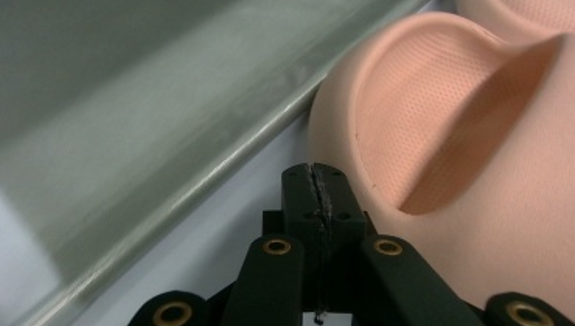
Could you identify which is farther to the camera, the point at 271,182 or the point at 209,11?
the point at 209,11

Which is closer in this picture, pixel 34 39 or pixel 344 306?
pixel 344 306

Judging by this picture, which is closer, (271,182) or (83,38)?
(271,182)

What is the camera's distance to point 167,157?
14.3 cm

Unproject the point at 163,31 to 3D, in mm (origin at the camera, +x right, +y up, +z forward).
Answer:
(-66, 70, 178)

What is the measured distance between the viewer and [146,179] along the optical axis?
13.8cm

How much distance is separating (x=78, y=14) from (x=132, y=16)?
0.030 meters

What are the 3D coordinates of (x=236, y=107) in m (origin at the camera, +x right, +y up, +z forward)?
(-0.023, 0.025, 0.157)

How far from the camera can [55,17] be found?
0.591ft

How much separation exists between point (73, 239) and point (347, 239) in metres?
0.107

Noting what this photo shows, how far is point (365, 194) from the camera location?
9.9cm

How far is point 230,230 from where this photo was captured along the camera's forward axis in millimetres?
130

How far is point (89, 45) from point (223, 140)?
0.093 metres

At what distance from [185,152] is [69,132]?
54 millimetres

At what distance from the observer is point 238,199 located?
0.446ft

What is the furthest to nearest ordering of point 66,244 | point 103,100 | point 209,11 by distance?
point 209,11, point 103,100, point 66,244

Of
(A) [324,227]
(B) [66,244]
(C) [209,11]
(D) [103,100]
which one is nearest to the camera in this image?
(A) [324,227]

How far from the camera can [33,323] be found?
103 mm

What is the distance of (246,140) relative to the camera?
0.479 feet

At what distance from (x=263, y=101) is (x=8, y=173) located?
112 mm

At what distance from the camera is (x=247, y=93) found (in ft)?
0.527

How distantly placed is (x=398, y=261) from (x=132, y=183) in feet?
0.362

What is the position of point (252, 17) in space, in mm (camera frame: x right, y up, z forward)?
(-19, 80, 186)
